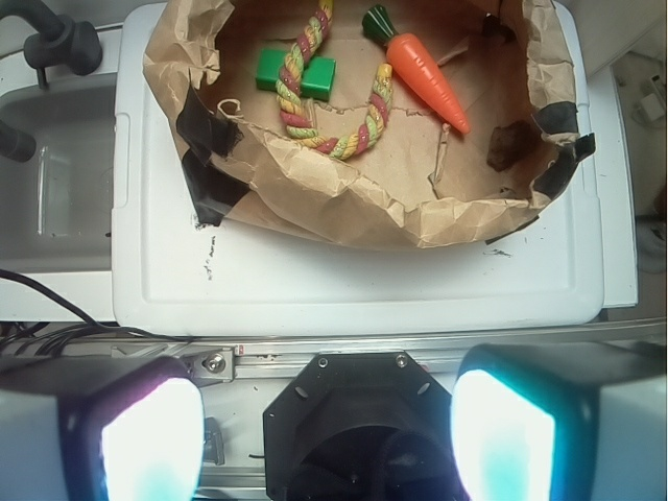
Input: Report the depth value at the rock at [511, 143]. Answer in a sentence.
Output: The distance between the lens and the rock at [511, 143] is 10.4 inches.
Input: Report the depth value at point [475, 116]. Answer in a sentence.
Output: The distance between the lens and point [475, 116] is 11.2 inches.
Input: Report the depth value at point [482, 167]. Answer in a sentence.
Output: The distance between the lens and point [482, 167] is 11.1 inches.
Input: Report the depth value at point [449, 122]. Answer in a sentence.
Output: The distance between the lens and point [449, 122] is 10.9 inches.
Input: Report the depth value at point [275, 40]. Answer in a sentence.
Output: The distance between the lens and point [275, 40] is 11.1 inches.
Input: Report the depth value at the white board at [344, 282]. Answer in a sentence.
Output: The distance between the lens and the white board at [344, 282] is 11.0 inches.
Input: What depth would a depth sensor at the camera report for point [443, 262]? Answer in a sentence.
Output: The depth of point [443, 262] is 11.0 inches.
